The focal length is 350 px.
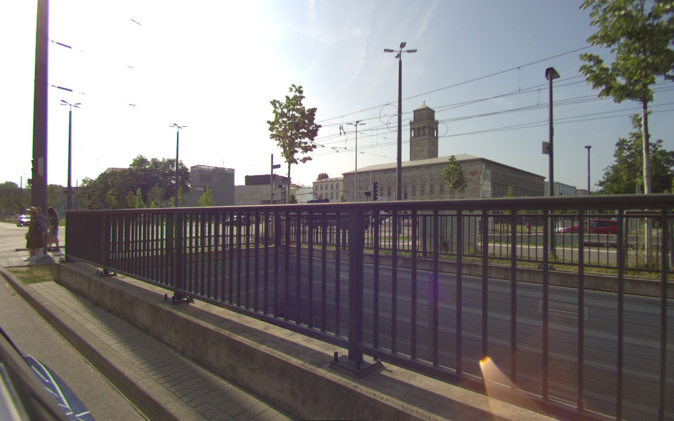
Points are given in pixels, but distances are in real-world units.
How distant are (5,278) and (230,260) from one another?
15.4 ft

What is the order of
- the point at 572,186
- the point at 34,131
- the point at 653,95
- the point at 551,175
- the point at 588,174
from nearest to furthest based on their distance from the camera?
the point at 572,186 → the point at 653,95 → the point at 551,175 → the point at 34,131 → the point at 588,174

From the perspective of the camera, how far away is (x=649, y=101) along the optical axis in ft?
21.0

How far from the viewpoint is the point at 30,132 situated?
11787 millimetres

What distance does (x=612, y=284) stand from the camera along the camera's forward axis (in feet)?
18.6

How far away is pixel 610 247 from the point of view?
15139 mm

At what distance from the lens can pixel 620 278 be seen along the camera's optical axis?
564 centimetres

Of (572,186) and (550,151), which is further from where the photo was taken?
(550,151)

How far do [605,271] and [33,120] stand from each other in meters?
16.8

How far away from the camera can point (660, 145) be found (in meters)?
17.7

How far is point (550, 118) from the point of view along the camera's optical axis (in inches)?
336

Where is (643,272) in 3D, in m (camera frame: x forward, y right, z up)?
(6.27, 5.58, -1.09)

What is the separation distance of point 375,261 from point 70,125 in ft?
156

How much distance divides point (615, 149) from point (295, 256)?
1918 centimetres

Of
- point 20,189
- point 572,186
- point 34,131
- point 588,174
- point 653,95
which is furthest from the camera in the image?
point 20,189

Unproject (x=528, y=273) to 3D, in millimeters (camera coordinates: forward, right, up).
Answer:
(6506, 3649, -1154)

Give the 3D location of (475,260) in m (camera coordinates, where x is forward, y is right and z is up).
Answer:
(8.79, 3.60, -1.25)

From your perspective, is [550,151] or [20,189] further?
[20,189]

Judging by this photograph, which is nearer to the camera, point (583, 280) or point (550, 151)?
point (583, 280)

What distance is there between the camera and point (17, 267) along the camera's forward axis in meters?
9.67

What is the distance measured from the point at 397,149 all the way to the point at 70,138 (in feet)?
128

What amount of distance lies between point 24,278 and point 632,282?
37.1 feet

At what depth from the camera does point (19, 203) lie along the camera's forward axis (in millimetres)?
72239
